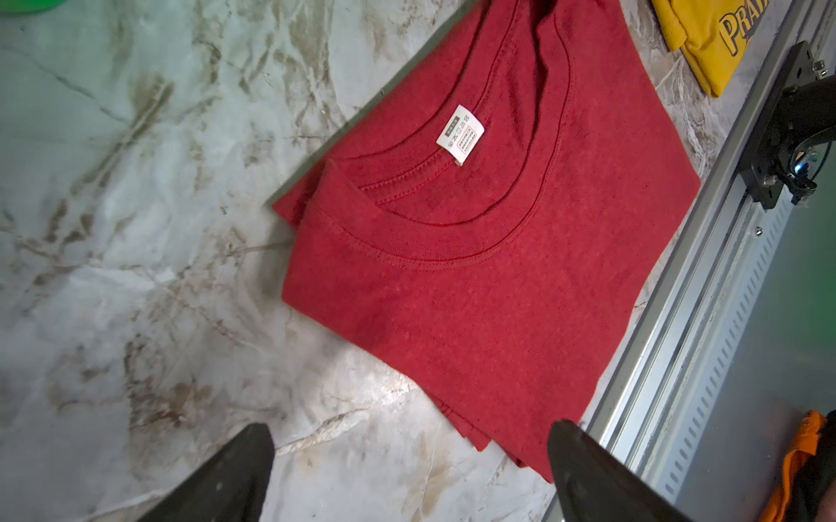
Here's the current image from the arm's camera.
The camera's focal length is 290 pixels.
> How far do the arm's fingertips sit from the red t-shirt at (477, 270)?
Around 3.8 inches
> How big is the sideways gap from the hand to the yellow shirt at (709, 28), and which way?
Right by 10.5 inches
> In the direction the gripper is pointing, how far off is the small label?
Around 4.6 inches
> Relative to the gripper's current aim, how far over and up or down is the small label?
Right by 1.1 inches / up by 3.0 inches
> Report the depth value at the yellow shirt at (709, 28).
Around 10.4 inches
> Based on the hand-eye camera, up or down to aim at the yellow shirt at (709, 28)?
Up
